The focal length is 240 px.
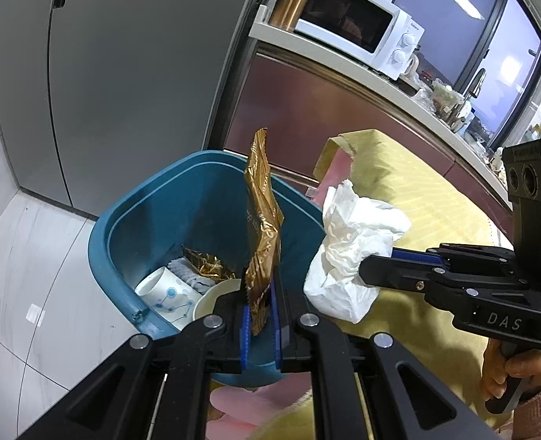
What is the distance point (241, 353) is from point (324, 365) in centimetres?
2.7

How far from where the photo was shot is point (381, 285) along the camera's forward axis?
128mm

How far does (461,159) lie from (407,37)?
17.70 inches

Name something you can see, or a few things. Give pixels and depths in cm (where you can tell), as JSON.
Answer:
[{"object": "pale bowl-like cup", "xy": [214, 300]}, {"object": "blue trash bin", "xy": [128, 230], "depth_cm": 18.8}, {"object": "yellow tablecloth", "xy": [404, 187], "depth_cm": 26.1}, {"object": "pink sleeve", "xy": [538, 414]}, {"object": "white microwave", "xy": [365, 28], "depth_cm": 51.8}, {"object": "gold foil wrapper", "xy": [262, 226], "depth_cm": 11.5}]

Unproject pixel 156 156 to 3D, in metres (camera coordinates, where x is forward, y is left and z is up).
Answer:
(0.570, 0.300, 0.167)

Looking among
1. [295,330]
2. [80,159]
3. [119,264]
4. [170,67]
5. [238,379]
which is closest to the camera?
[295,330]

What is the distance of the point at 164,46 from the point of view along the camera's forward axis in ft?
1.19

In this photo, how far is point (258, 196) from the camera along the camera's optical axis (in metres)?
0.12

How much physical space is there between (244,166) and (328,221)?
14.4 centimetres

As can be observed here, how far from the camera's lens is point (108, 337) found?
577 millimetres

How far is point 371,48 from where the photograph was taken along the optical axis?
0.56 m

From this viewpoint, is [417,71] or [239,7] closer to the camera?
[239,7]

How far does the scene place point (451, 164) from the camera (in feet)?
2.07

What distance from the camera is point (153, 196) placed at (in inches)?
8.05

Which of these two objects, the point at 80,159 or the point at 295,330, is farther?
the point at 80,159

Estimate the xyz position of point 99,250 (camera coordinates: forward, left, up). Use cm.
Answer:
(13.3, 11.7, -2.2)

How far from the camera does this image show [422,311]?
0.463 ft

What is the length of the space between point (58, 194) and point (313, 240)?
0.99m
